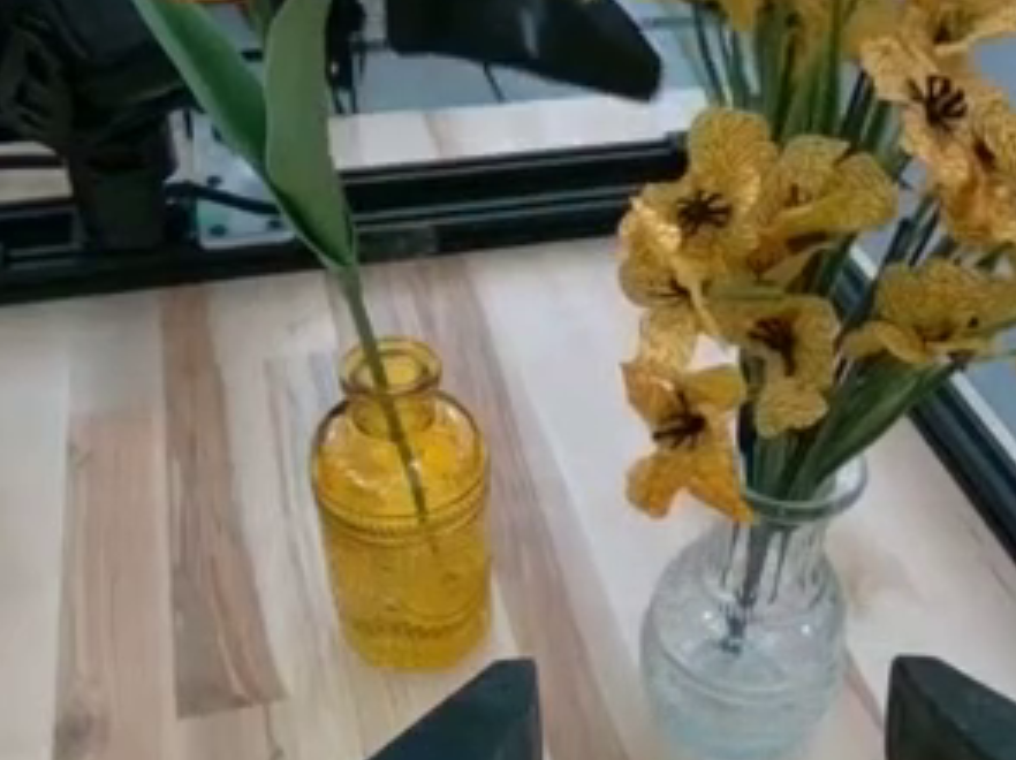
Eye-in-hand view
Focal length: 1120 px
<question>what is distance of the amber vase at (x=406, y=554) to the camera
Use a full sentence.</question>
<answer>The amber vase at (x=406, y=554) lies at roughly 39.8 cm from the camera.</answer>
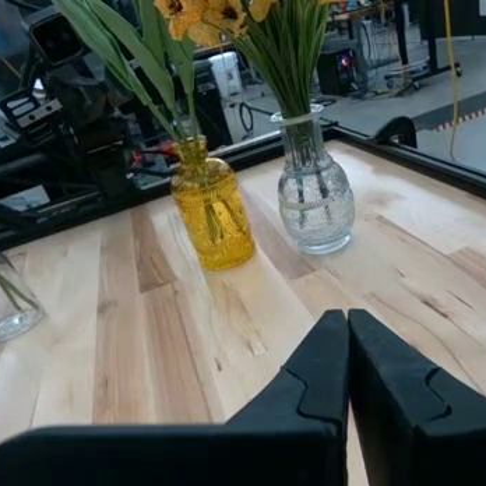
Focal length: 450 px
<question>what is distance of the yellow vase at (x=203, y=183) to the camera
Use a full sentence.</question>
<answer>The yellow vase at (x=203, y=183) lies at roughly 42.9 cm from the camera.</answer>
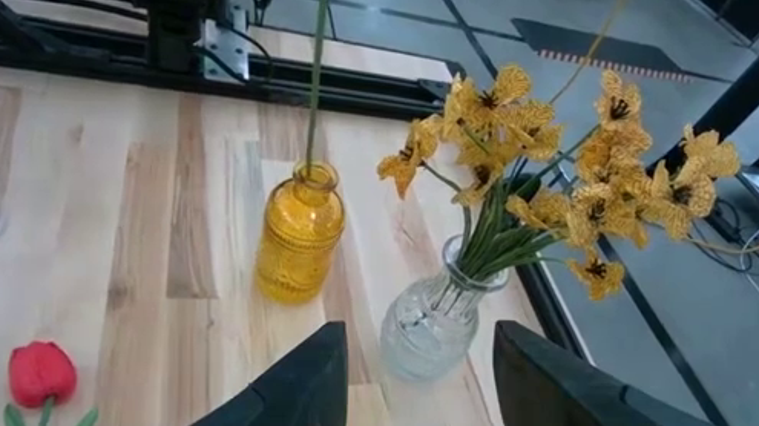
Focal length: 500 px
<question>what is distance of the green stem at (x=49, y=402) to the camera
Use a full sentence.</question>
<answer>The green stem at (x=49, y=402) lies at roughly 32.7 cm from the camera.</answer>
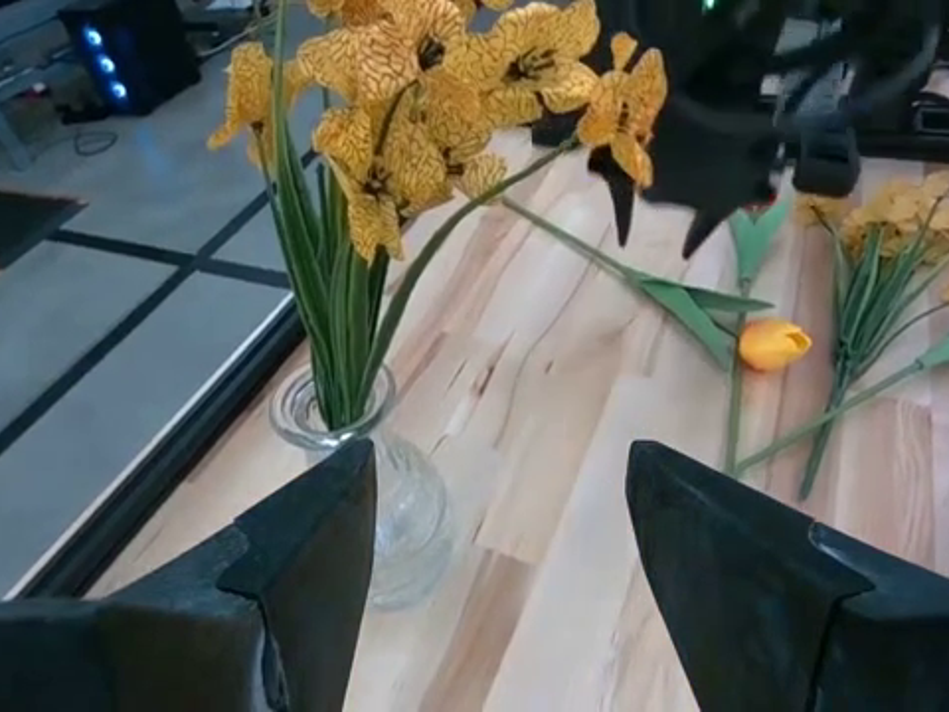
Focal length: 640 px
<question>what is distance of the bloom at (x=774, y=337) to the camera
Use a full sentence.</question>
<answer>The bloom at (x=774, y=337) lies at roughly 39.1 cm from the camera.</answer>
